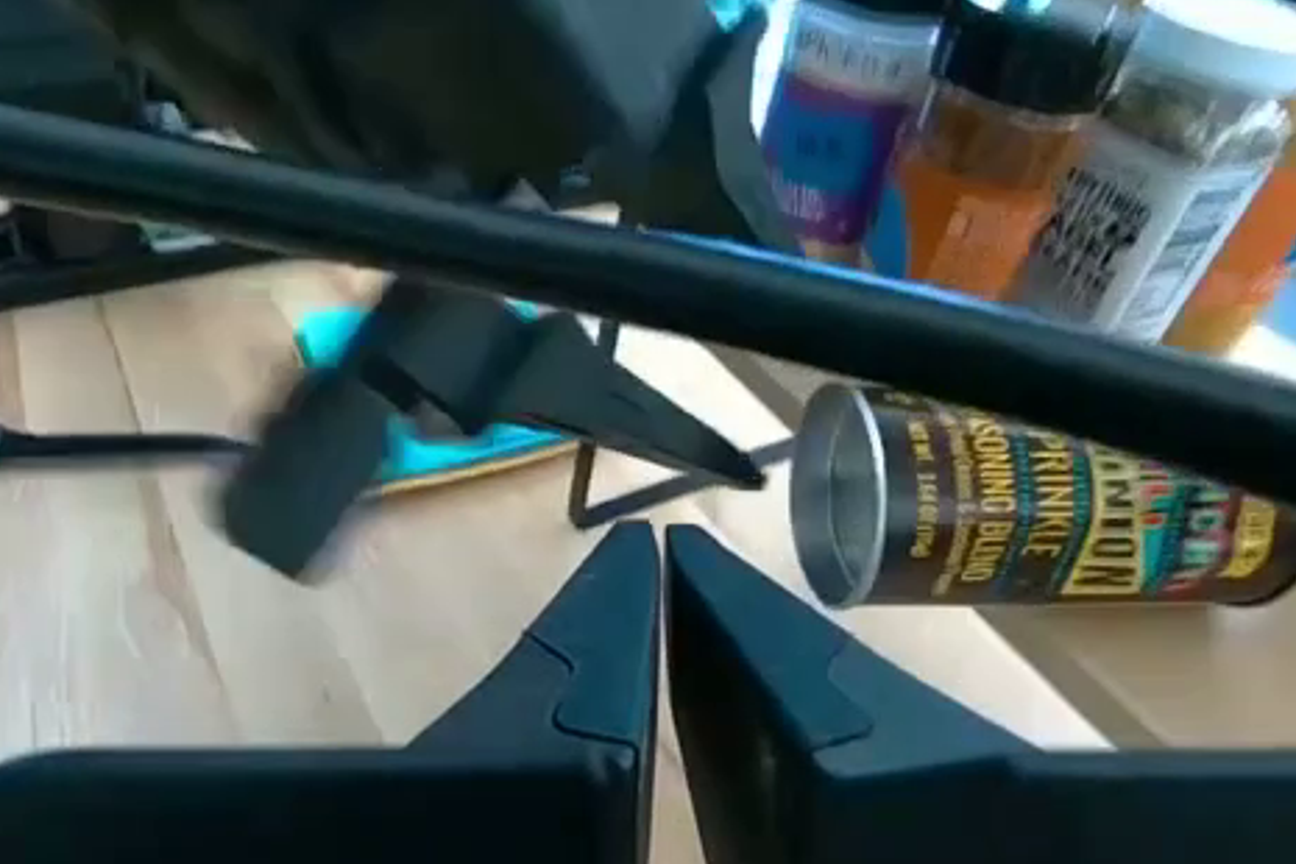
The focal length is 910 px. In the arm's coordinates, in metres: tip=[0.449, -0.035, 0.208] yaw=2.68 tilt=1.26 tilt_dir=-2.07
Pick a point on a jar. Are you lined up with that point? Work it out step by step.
Jar: at (1021, 71)
Going straight down, the gripper lands: below the picture
Gap right in the picture: about 0.096 m
Gap up in the picture: about 0.147 m
Picture right, in the arm's axes = (cos(yaw), sin(yaw)) = (cos(2.68), sin(2.68)) = (-0.895, 0.445)
Picture up, in the arm's axes = (-sin(yaw), cos(yaw)) = (-0.445, -0.895)
Move = gap right * picture right + gap up * picture up = 0.096 * (-0.895, 0.445) + 0.147 * (-0.445, -0.895) = (-0.151, -0.089) m
New position = tip + move = (0.449, -0.035) + (-0.151, -0.089) = (0.298, -0.124) m
Length of the move = sqrt((-0.151)^2 + (-0.089)^2) = 0.175 m
Lined up (within 0.02 m)? 0.175 >= 0.02, so no
